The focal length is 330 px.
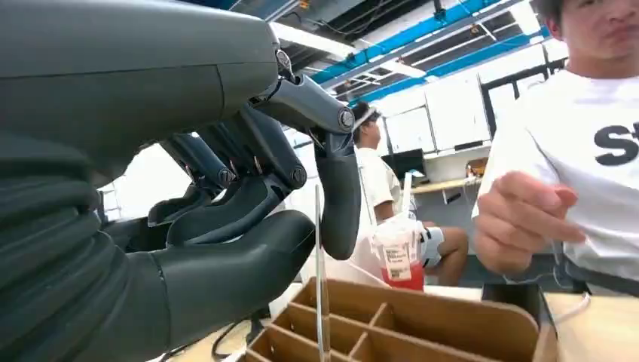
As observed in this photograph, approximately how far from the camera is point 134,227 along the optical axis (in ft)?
2.85

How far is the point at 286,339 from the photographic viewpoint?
0.24m

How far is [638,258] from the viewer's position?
20.45 inches
